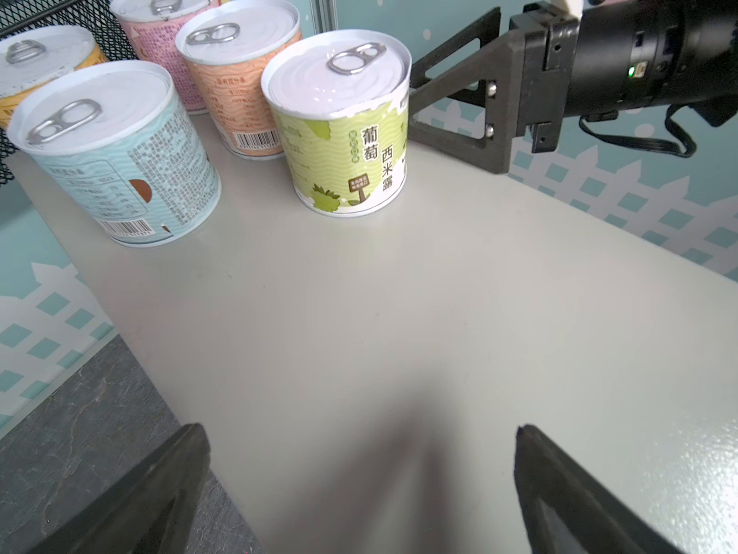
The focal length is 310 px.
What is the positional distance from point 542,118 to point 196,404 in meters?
0.227

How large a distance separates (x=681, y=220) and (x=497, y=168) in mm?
508

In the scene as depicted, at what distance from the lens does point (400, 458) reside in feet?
0.401

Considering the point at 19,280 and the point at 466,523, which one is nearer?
the point at 466,523

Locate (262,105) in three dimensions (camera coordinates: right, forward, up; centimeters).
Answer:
(-6.5, 18.4, 9.8)

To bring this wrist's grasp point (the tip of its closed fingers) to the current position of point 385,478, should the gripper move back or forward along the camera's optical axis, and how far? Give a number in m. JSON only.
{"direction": "forward", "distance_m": 0.024}

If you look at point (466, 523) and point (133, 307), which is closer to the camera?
point (466, 523)

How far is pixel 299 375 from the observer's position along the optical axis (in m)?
0.139

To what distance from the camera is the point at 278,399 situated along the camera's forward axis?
134 millimetres

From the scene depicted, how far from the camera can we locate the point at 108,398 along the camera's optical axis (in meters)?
0.481

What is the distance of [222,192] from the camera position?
19.8cm

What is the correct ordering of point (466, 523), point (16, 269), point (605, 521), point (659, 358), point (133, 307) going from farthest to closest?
point (16, 269)
point (133, 307)
point (659, 358)
point (466, 523)
point (605, 521)

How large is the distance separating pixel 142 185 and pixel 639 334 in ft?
0.798

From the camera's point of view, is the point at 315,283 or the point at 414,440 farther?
the point at 315,283

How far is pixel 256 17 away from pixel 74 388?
0.604 metres

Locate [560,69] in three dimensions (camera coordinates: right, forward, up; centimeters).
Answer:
(10.0, 16.3, 10.2)

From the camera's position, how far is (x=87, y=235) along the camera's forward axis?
18.5 cm

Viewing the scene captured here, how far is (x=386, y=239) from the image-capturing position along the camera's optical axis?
175 millimetres

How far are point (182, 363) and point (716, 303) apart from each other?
0.817ft

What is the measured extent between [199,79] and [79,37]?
0.298 feet

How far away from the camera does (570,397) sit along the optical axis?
5.16 inches

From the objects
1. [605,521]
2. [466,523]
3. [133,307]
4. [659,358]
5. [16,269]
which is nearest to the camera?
[605,521]

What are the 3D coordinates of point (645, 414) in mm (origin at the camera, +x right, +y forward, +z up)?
(108, 127, -50)

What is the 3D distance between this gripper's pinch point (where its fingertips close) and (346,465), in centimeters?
3.3

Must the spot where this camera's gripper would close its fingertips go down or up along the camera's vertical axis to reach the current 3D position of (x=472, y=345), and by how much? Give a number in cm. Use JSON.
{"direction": "up", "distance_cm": 1.9}

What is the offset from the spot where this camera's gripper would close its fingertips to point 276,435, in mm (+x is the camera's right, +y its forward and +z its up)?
(-34, 32, -13)

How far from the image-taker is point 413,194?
191 millimetres
